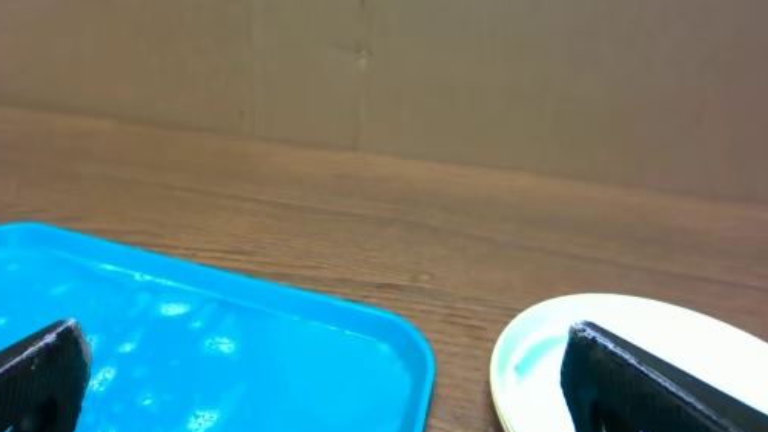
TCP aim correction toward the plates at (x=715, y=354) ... 24.7 centimeters to the right; 16.8 centimeters down.
